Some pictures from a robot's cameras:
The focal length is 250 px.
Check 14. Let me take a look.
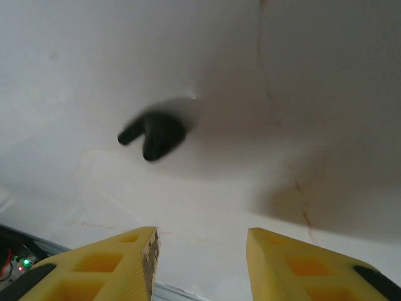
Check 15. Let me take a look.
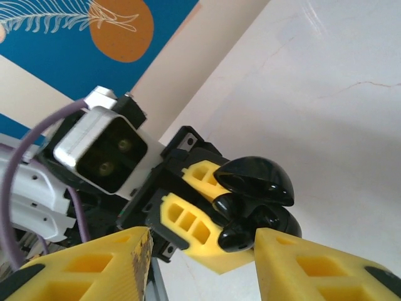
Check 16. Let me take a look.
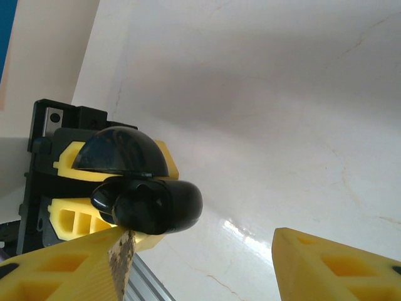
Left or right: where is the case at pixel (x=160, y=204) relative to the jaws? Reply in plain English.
For alignment with the case at pixel (x=160, y=204), the direction of travel is left.
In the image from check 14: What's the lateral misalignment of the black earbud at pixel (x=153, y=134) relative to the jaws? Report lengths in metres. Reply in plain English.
Laterally, the black earbud at pixel (x=153, y=134) lies away from the gripper tips by 0.017 m to the left.
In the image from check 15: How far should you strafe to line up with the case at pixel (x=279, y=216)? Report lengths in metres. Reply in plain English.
The left/right gap between the gripper fingers and the case at pixel (x=279, y=216) measures 0.035 m to the right.
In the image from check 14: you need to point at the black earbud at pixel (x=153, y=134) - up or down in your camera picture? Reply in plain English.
Judging by the wrist camera, the tool tip reaches alignment with the black earbud at pixel (x=153, y=134) by moving up.
